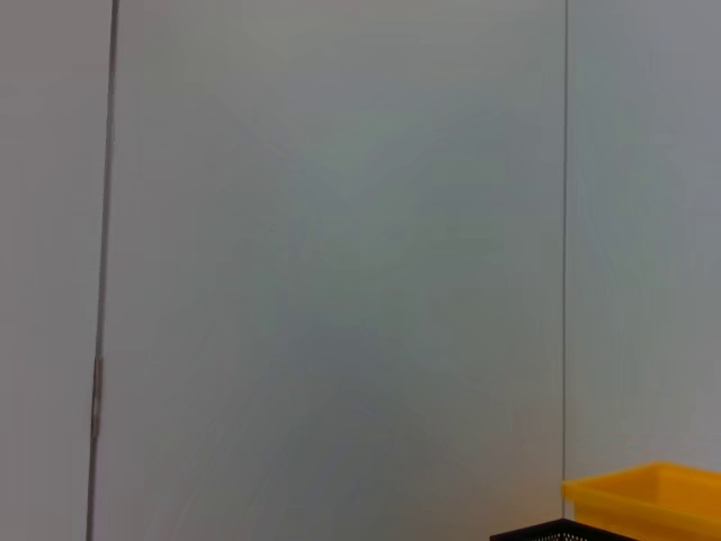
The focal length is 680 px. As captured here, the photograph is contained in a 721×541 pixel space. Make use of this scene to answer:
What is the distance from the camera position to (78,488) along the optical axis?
1.215 feet

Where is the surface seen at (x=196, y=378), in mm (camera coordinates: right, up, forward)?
(-93, -62, 409)

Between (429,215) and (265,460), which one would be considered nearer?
(265,460)

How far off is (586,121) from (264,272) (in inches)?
14.41

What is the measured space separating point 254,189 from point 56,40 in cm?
13.6

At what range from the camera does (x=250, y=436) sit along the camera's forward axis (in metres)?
0.429

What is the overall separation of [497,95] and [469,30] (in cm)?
5.6

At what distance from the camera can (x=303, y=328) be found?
0.453 metres

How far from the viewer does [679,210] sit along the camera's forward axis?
73.3 centimetres

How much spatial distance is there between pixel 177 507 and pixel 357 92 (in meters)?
0.295

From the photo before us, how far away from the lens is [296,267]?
451 millimetres

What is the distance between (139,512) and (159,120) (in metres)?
0.223

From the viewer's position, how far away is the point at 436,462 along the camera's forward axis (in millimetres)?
518

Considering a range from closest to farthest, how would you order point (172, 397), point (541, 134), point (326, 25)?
1. point (172, 397)
2. point (326, 25)
3. point (541, 134)

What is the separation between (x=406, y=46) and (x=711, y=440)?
56.2 centimetres

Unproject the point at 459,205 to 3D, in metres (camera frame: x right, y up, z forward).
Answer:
(0.083, 0.053, 0.540)

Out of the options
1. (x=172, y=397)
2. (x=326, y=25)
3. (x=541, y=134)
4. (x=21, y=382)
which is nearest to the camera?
(x=21, y=382)

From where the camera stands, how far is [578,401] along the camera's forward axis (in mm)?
623

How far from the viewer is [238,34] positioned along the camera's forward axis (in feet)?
1.413

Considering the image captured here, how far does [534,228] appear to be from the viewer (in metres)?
0.593

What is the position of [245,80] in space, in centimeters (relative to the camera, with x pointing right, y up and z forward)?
(-6.8, 12.1, 43.3)

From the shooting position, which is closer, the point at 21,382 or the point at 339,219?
the point at 21,382

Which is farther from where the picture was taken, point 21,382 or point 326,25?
point 326,25
